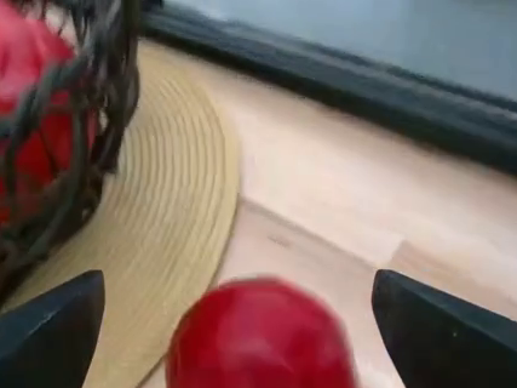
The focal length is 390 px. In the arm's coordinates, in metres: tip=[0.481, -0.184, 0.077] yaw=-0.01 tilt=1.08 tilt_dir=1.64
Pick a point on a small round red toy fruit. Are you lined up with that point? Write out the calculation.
Small round red toy fruit: at (262, 359)
Spot straight below the gripper: (244, 319)
Offset right in the picture ≈ 0.004 m
Offset up in the picture ≈ -0.013 m
Picture right, in the arm's axes = (cos(yaw), sin(yaw)) = (cos(-0.01), sin(-0.01)) = (1.000, -0.010)
Picture up, in the arm's axes = (-sin(yaw), cos(yaw)) = (0.010, 1.000)
Move = offset right × picture right + offset up × picture up = 0.004 × (1.000, -0.010) + (-0.013) × (0.010, 1.000) = (0.004, -0.013) m
Goal = tip + move = (0.481, -0.184) + (0.004, -0.013) = (0.485, -0.197) m
Distance to move = √(0.004² + (-0.013)²) = 0.014 m
Lined up (within 0.02 m)? 0.014 < 0.02, so yes
